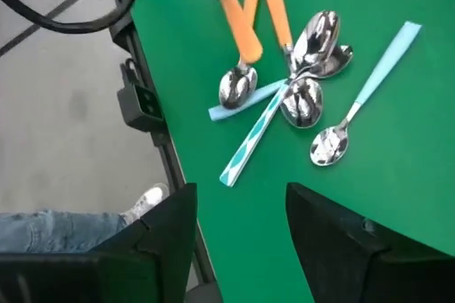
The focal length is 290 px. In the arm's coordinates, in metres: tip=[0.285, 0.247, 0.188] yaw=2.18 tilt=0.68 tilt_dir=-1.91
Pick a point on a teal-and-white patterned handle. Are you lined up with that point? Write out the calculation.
Teal-and-white patterned handle: pixel (240, 159)
Going straight down, the gripper lands at: (307, 195)
Gap right in the picture ≈ -0.063 m
Gap up in the picture ≈ 0.038 m
Picture right, in the arm's axes = (cos(yaw), sin(yaw)) = (cos(2.18), sin(2.18)) = (-0.572, 0.820)
Picture up, in the arm's axes = (-sin(yaw), cos(yaw)) = (-0.820, -0.572)
Move = gap right × picture right + gap up × picture up = -0.063 × (-0.572, 0.820) + 0.038 × (-0.820, -0.572) = (0.005, -0.073) m
Target = tip + move = (0.285, 0.247) + (0.005, -0.073) = (0.290, 0.174) m
Length of the move = √(0.005² + (-0.073)²) = 0.073 m
Lined up (within 0.02 m)? 0.073 ≥ 0.02, so no
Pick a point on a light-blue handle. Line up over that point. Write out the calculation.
Light-blue handle: pixel (399, 45)
Going straight down, the gripper lands at: (307, 195)
Gap right in the picture ≈ 0.088 m
Gap up in the picture ≈ 0.136 m
Picture right, in the arm's axes = (cos(yaw), sin(yaw)) = (cos(2.18), sin(2.18)) = (-0.572, 0.820)
Picture up, in the arm's axes = (-sin(yaw), cos(yaw)) = (-0.820, -0.572)
Move = gap right × picture right + gap up × picture up = 0.088 × (-0.572, 0.820) + 0.136 × (-0.820, -0.572) = (-0.162, -0.006) m
Target = tip + move = (0.285, 0.247) + (-0.162, -0.006) = (0.123, 0.241) m
Length of the move = √((-0.162)² + (-0.006)²) = 0.162 m
Already lined up (within 0.02 m)? 0.162 ≥ 0.02, so no
